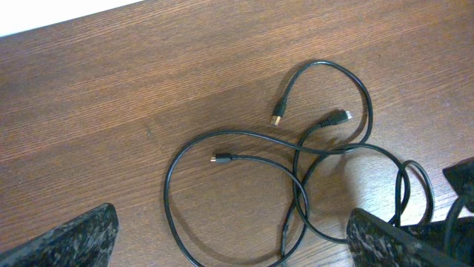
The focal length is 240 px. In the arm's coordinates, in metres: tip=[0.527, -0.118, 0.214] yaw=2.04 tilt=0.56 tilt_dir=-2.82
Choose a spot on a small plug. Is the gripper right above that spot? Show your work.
Small plug: at (221, 158)
Spot straight below the gripper: (221, 176)
Offset right in the image ≈ -0.001 m
Offset up in the image ≈ 0.023 m
Image right, in the arm's axes = (cos(yaw), sin(yaw)) = (cos(2.04), sin(2.04)) = (-0.452, 0.892)
Image up, in the arm's axes = (-sin(yaw), cos(yaw)) = (-0.892, -0.452)
Move = offset right · image right + offset up · image up = -0.001 · (-0.452, 0.892) + 0.023 · (-0.892, -0.452) = (-0.020, -0.011) m
Goal = tip + move = (0.527, -0.118) + (-0.020, -0.011) = (0.507, -0.129) m
Length of the move = √((-0.020)² + (-0.011)²) = 0.023 m
Lined up (within 0.02 m)? 0.023 ≥ 0.02, so no
